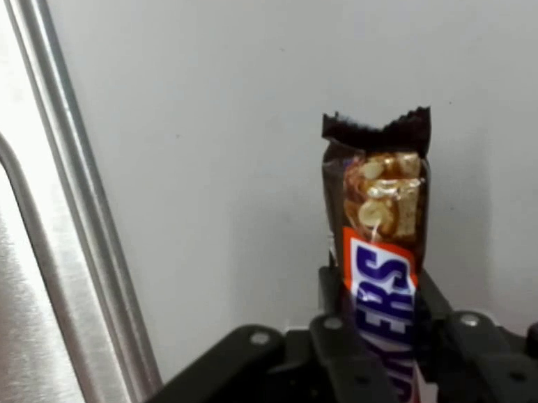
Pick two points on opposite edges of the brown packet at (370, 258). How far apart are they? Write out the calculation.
True size: about 2.5 cm
Opposite edges: (334, 258), (423, 258)
Size in pixels = 423 - 334 = 89 px
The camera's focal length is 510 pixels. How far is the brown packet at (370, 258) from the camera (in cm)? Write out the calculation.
Depth = focal length * true size / size in pixels = 510 * 2.5 / 89 = 14.3 cm
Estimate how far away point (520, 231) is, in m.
0.208
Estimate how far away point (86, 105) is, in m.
0.191
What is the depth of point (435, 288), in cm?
14.6
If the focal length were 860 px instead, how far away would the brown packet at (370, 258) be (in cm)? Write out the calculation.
Depth = focal length * true size / size in pixels = 860 * 2.5 / 89 = 24.2 cm
